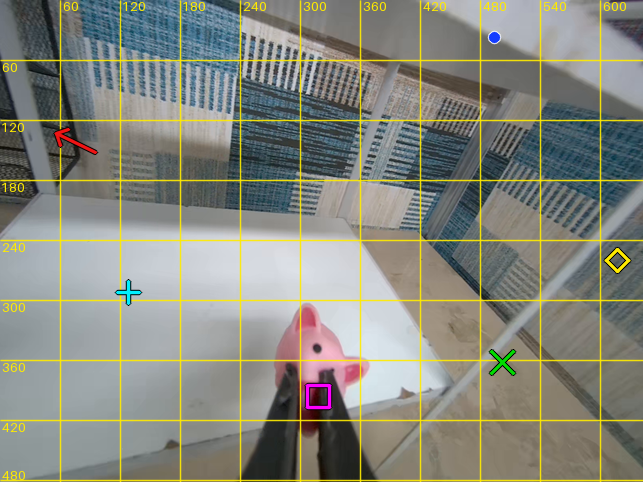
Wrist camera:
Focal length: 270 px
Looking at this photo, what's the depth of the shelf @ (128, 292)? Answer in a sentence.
The range from the camera to the shelf @ (128, 292) is 0.168 meters.
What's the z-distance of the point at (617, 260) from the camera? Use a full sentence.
The distance from the camera to the point at (617, 260) comes out to 0.454 meters.
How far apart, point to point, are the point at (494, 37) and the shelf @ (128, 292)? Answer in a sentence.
A string stretched from the point at (494, 37) to the shelf @ (128, 292) would measure 0.207 meters.
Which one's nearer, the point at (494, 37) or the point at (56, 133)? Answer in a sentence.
Of the point at (56, 133) and the point at (494, 37), the one nearer the lens is the point at (494, 37).
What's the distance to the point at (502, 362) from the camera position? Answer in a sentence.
From the viewpoint of this photo, the point at (502, 362) is 0.464 meters away.
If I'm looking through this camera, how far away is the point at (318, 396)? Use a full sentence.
The distance from the camera to the point at (318, 396) comes out to 0.088 meters.
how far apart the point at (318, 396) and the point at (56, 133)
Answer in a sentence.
The 3D distance between the point at (318, 396) and the point at (56, 133) comes to 0.538 meters.
